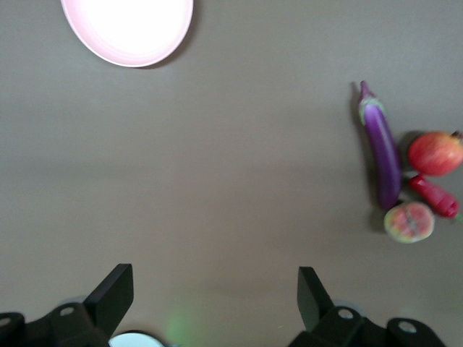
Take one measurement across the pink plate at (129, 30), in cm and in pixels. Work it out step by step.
Physical size ≈ 17.1 cm
Edge pixels: (74, 33), (186, 33)
Size in pixels = 186 - 74 = 112 px
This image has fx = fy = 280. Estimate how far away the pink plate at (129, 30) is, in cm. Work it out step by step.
Distance from the camera = focal length × physical size / size in pixels = 280 × 17.1 / 112 = 42.8 cm
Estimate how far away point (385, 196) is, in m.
0.518
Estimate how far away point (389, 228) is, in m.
0.522
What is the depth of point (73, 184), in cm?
53.7
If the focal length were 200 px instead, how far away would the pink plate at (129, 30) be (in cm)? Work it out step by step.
Distance from the camera = focal length × physical size / size in pixels = 200 × 17.1 / 112 = 30.5 cm
